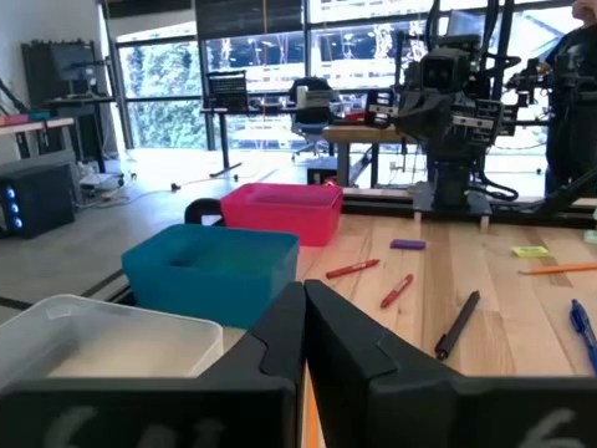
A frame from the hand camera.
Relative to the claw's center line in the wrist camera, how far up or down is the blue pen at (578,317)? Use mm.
Down: 167 millimetres
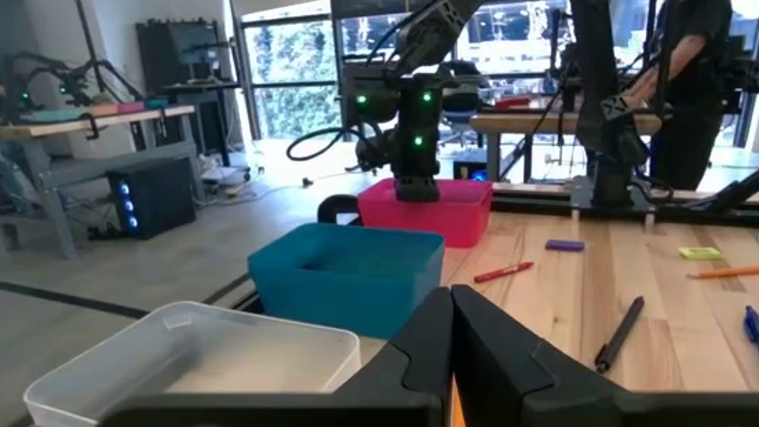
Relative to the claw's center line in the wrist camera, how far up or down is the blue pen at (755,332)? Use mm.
Down: 167 millimetres
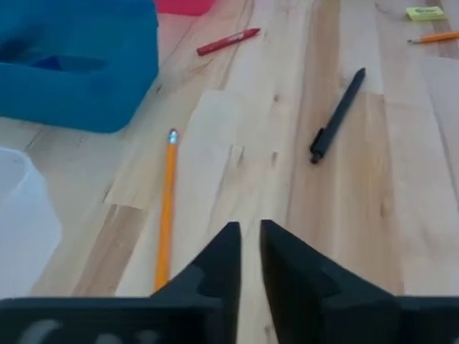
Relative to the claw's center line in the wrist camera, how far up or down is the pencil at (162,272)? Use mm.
Down: 69 millimetres
